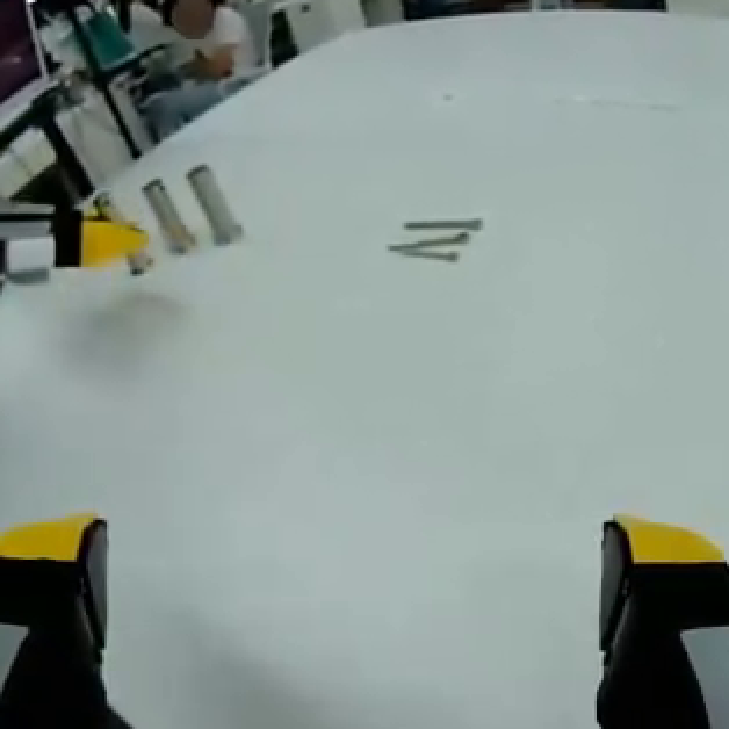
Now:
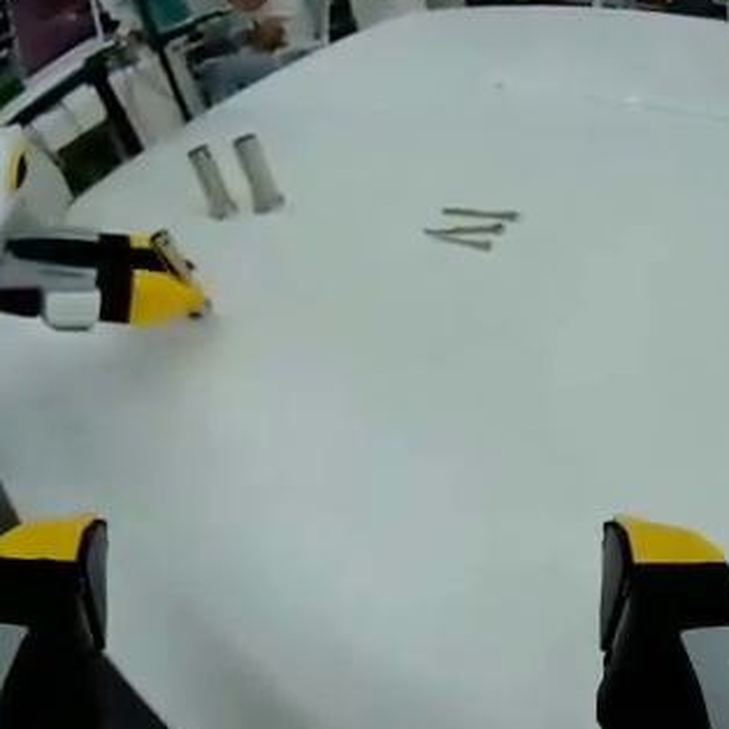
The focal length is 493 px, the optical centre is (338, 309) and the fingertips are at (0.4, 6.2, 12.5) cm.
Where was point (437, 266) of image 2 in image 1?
[404, 281]
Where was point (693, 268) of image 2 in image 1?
[660, 257]
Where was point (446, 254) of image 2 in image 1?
[412, 268]
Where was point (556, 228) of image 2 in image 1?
[519, 232]
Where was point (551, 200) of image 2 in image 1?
[511, 203]
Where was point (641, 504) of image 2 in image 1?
[636, 505]
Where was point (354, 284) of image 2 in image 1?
[322, 307]
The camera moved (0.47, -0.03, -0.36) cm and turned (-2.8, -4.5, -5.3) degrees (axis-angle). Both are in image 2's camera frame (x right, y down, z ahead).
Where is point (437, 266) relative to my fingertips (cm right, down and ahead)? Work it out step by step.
In image 1: (404, 281)
Lens distortion: too large to triangulate
Depth: about 28.6 cm
Right of the camera = (x - centre x) * depth / focal length = (437 - 338) * 28.6 / 493 = 5.7 cm
Down from the camera = (y - centre y) * depth / focal length = (266 - 309) * 28.6 / 493 = -2.5 cm
From the fingertips = (right, down, depth) - fingertips = (5.7, -2.5, 28.6) - (0.4, 6.2, 12.5) = (5.3, -8.7, 16.1) cm
If I closed now, would that point be between the fingertips? no
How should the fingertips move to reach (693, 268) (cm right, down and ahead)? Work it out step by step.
In image 1: (660, 257)
Lens distortion: too large to triangulate
Depth: about 22.3 cm
Right of the camera: about 19.8 cm
Down from the camera: about -2.3 cm
From the fingertips = (right, down, depth) - fingertips = (19.8, -2.3, 22.3) - (0.4, 6.2, 12.5) = (19.4, -8.5, 9.8) cm
If I closed now, would that point be between the fingertips? no
